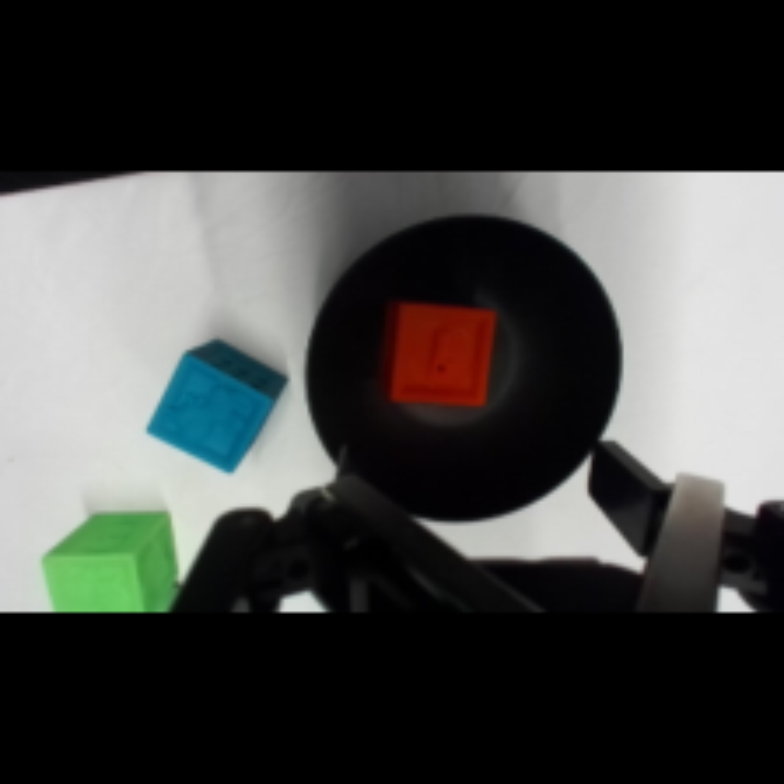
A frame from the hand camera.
Versus the blue cube seen at (215, 407), is the red cube seen at (439, 355) further right or further left in the image? Right
Quick check: is the blue cube seen at (215, 407) less than 5.1 inches wide? Yes
